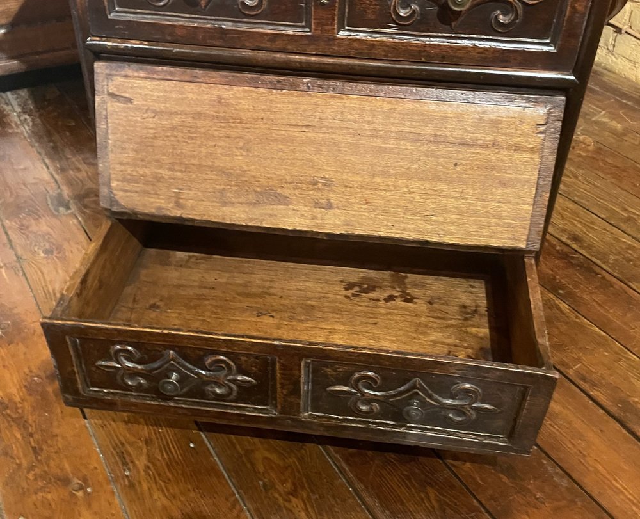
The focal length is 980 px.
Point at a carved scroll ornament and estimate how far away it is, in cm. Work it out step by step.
Pixel: (418, 402)
Opposite edges: (326, 389), (499, 409)
Size in pixels = √((499 − 326)² + (409 − 389)²) = 174 px
Real size ≈ 21.8 cm
Depth = focal length × real size / size in pixels = 980 × 21.8 / 174 = 122.8 cm
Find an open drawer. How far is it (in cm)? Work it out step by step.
Pixel: (308, 336)
Opposite edges: (54, 309), (550, 363)
Size in pixels = √((550 − 54)² + (363 − 309)²) = 499 px
Real size ≈ 65.7 cm
Depth = focal length × real size / size in pixels = 980 × 65.7 / 499 = 129.0 cm
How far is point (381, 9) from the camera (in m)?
1.220
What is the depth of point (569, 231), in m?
1.827
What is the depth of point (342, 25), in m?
1.234
